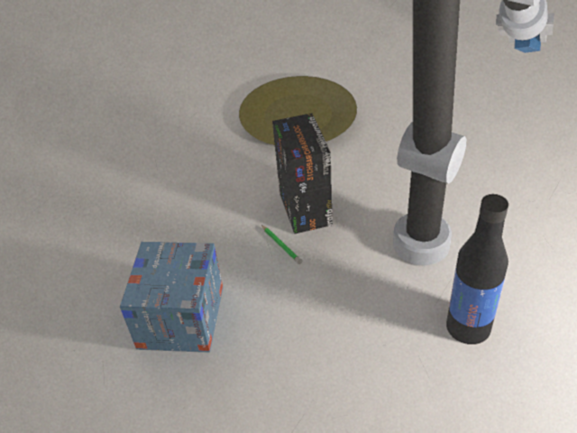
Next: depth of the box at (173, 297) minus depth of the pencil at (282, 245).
-6.6 inches
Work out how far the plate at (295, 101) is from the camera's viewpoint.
50.6 inches
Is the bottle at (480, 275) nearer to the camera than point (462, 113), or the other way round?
the bottle at (480, 275)
